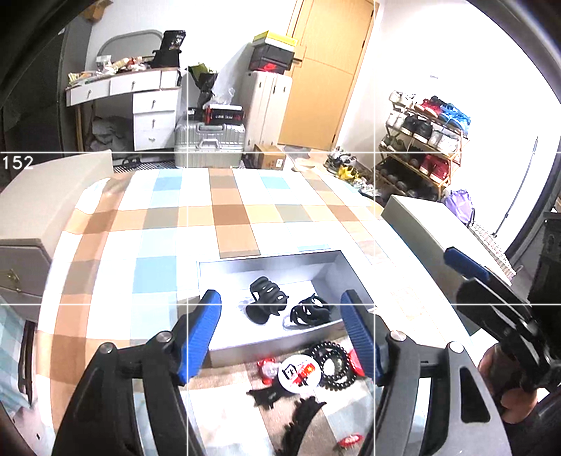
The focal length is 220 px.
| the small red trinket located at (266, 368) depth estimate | 0.19 metres |
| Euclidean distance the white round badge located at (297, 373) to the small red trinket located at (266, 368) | 0.03 metres |
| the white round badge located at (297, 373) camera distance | 0.18 metres |
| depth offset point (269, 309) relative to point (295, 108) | -1.68 metres |
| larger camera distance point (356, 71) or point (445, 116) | Point (356, 71) |
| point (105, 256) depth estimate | 0.24 metres |
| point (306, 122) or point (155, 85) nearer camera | Point (155, 85) |
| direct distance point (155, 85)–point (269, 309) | 1.58 metres |
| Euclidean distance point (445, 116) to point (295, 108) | 1.47 metres |
